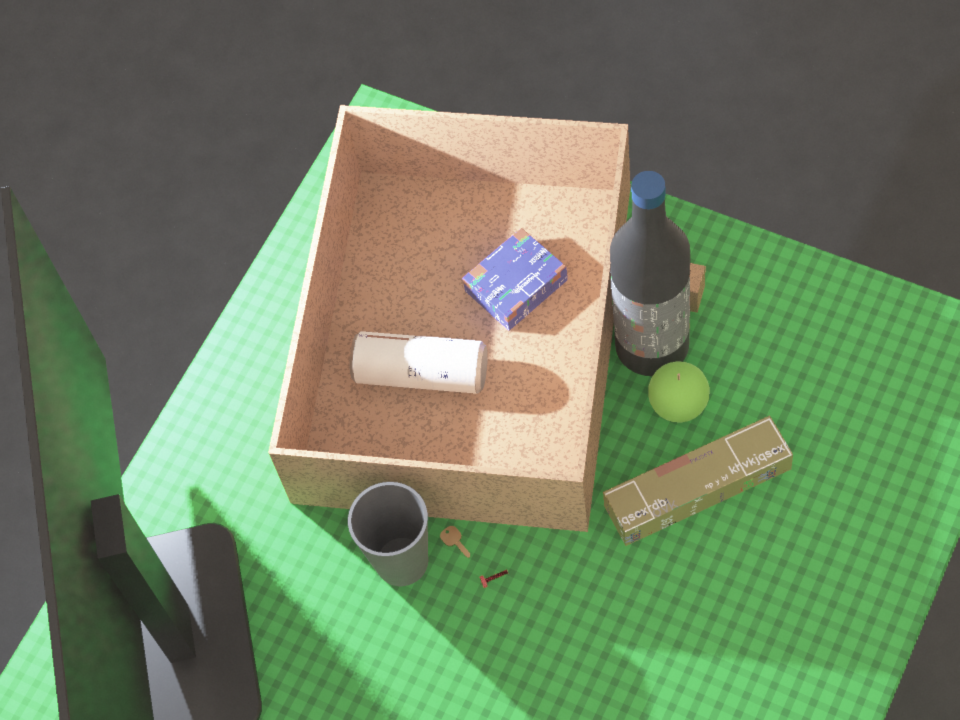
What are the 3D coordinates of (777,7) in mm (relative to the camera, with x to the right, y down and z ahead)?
(491, -581, 3238)

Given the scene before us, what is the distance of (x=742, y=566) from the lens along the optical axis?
6.217 ft

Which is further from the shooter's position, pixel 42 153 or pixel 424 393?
pixel 42 153

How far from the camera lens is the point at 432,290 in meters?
2.06

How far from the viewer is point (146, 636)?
1.91 meters

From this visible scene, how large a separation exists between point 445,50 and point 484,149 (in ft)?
4.03

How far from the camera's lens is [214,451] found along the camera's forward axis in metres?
2.00

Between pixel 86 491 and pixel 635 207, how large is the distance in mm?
546

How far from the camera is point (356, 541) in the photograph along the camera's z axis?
1826 mm

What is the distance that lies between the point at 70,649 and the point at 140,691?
0.25 meters

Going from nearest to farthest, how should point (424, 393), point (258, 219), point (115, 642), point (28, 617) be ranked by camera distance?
point (115, 642)
point (424, 393)
point (28, 617)
point (258, 219)

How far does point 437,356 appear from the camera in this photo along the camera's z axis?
196.8 centimetres

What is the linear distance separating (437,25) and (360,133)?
125.3 centimetres

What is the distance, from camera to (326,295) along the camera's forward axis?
202.4cm

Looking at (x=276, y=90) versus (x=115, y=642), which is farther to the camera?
(x=276, y=90)

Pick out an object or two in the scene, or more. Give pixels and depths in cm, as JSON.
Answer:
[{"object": "cup", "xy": [390, 530], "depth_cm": 192.0}, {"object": "box", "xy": [697, 480], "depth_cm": 190.1}]

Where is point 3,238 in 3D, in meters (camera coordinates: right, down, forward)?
(-0.768, -0.196, 3.162)

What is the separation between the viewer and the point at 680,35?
3.23 meters
